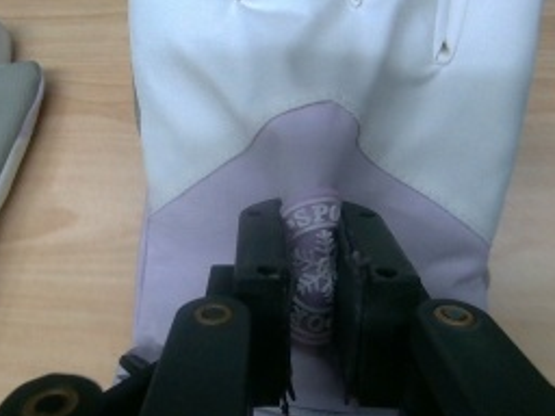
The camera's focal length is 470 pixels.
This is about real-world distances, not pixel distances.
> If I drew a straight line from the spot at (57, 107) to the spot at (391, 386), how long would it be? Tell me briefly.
Approximately 0.208 m.
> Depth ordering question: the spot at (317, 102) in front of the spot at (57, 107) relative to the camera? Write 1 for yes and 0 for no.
1
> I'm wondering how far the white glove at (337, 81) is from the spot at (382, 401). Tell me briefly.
I get 0.078 m.
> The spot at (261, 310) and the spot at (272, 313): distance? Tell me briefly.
0.002 m
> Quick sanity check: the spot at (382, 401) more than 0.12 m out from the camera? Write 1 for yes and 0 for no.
0
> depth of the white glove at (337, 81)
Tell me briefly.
About 0.122 m.
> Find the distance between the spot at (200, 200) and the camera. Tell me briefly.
I'd say 0.135 m.
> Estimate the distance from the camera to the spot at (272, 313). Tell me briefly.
The camera is 0.077 m from the spot at (272, 313).
